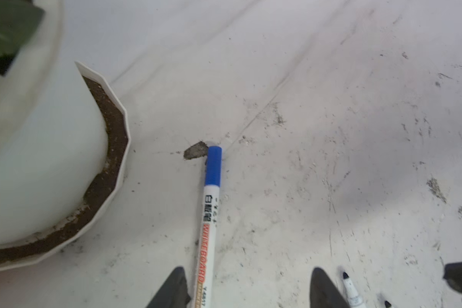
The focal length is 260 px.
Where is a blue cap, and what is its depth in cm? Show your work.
Location: (215, 151)
Endpoints: (212, 185), (214, 146)
Span in the image = √((214 - 212)² + (185 - 146)²) = 39 px
True span ≈ 3.3 cm
Depth = focal length × true span / span in the image = 260 × 3.3 / 39 = 22.0 cm
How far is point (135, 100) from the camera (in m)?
0.250
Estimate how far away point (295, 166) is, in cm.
25.9
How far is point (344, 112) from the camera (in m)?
0.296
